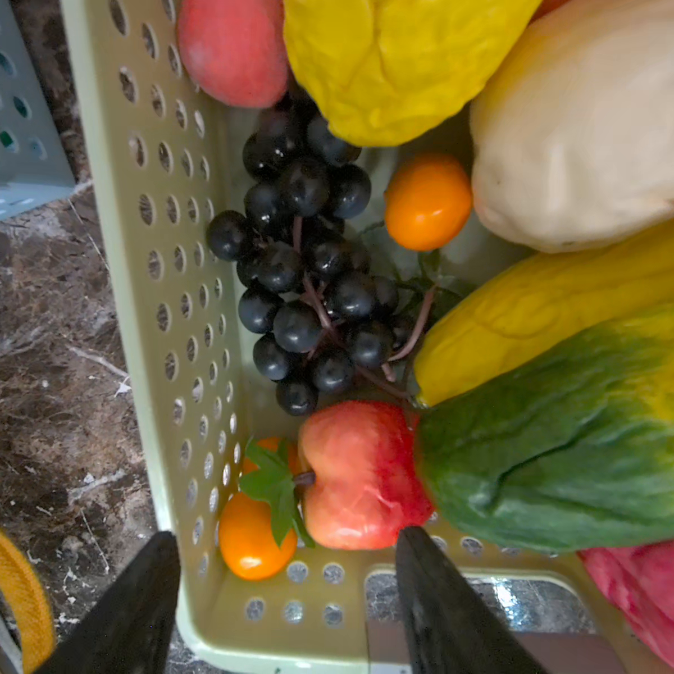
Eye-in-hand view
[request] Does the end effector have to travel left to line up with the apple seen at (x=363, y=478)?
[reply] No.
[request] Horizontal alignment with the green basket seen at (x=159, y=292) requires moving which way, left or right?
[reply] left
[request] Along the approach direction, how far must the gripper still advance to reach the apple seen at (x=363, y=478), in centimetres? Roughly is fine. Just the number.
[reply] 4
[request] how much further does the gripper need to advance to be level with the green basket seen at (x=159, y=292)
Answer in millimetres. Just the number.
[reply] 46
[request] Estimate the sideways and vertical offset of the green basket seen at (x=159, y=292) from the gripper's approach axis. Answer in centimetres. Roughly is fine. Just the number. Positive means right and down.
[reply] -4, -5
